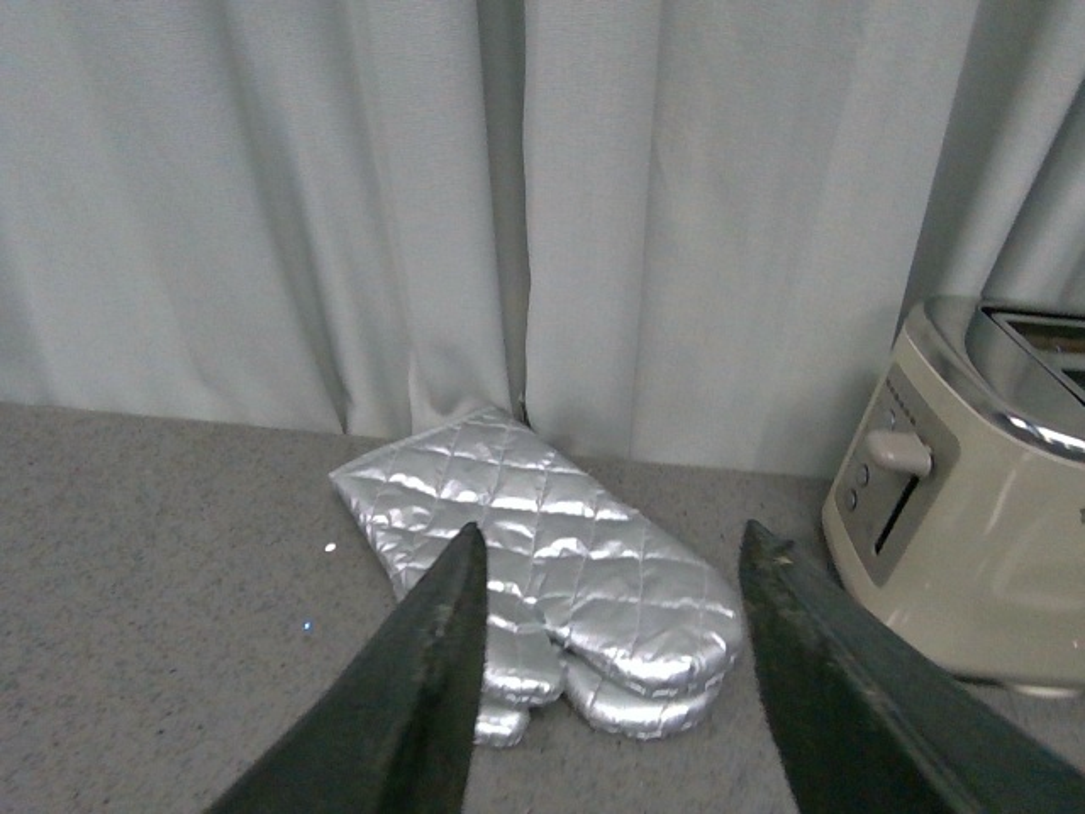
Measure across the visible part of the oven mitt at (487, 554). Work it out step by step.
Physical span: about 27.6 cm
Edges: (360, 459), (702, 715)
Apparent span = sqrt((702 - 360)^2 + (715 - 459)^2) = 427 px
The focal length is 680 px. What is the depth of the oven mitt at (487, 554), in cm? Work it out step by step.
Distance = focal length * physical span / apparent span = 680 * 27.6 / 427 = 44.0 cm
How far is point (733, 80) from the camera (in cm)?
40.3
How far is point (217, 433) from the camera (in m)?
0.558
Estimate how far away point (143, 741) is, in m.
0.342
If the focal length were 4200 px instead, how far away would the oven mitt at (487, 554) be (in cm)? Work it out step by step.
Distance = focal length * physical span / apparent span = 4200 * 27.6 / 427 = 271.5 cm
